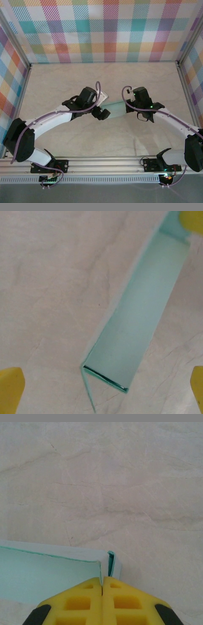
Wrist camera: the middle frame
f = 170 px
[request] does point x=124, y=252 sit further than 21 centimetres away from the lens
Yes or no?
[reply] yes
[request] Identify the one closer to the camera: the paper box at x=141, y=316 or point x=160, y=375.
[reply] the paper box at x=141, y=316
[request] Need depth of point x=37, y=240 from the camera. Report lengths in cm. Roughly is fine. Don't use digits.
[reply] twenty-eight centimetres
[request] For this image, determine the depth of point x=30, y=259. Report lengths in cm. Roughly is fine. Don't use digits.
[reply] twenty-seven centimetres
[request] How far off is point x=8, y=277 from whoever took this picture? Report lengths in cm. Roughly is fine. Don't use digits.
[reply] twenty-six centimetres
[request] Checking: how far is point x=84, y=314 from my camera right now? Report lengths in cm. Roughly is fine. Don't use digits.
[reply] twenty-four centimetres
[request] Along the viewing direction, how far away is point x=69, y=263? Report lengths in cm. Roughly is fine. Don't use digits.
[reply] twenty-seven centimetres
